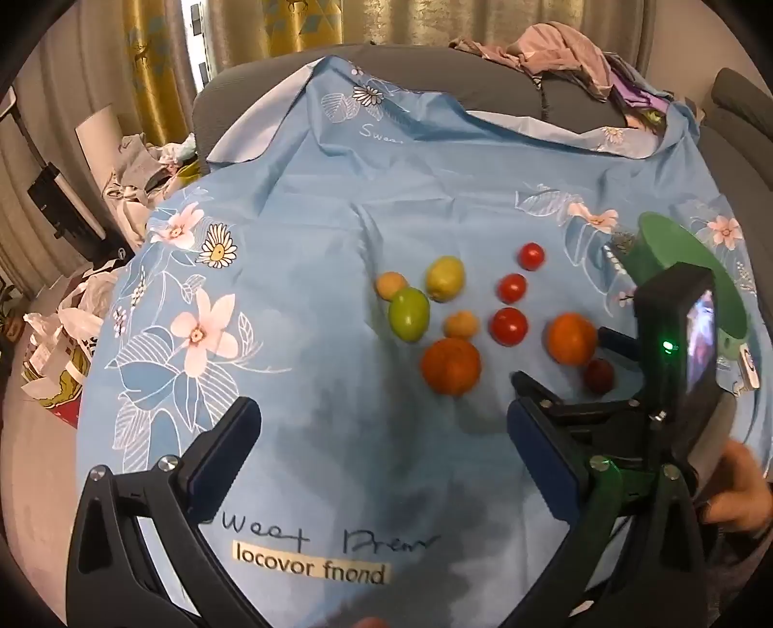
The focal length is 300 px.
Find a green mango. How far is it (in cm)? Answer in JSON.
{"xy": [409, 308], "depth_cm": 22.3}
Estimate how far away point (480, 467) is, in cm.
14.7
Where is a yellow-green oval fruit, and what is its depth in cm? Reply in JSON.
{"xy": [447, 271], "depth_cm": 24.4}
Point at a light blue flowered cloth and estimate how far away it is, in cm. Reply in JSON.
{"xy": [379, 495], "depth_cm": 15.9}
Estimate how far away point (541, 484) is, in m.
0.08
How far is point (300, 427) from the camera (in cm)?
18.8
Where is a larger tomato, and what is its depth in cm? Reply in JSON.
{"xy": [508, 325], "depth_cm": 21.7}
